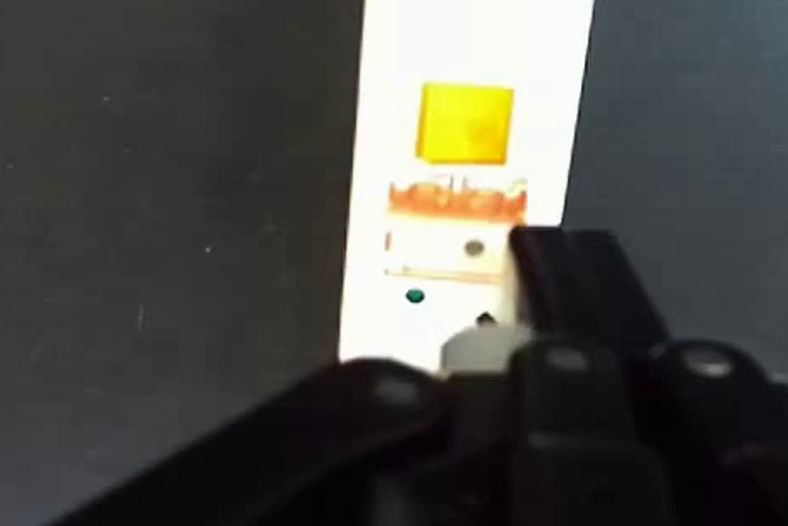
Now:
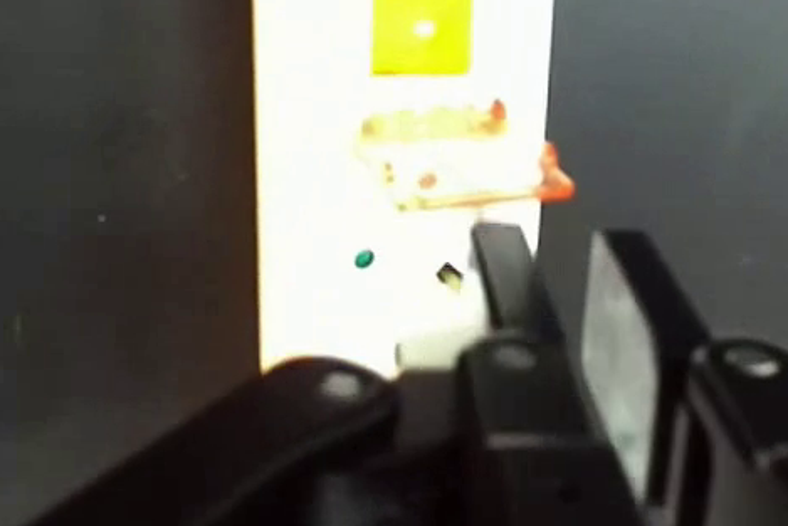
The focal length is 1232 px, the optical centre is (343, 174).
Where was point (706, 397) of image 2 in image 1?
on the gripper
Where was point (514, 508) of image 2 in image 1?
on the gripper
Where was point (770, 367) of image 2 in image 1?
on the gripper
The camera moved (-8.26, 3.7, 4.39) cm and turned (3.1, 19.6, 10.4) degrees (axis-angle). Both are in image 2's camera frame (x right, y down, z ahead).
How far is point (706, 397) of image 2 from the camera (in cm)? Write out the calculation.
Match in image 1: it moves with the camera, so can't triangulate
Depth ≈ 12.3 cm
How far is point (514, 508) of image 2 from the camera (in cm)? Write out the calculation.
Match in image 1: it moves with the camera, so can't triangulate
Depth ≈ 9.5 cm
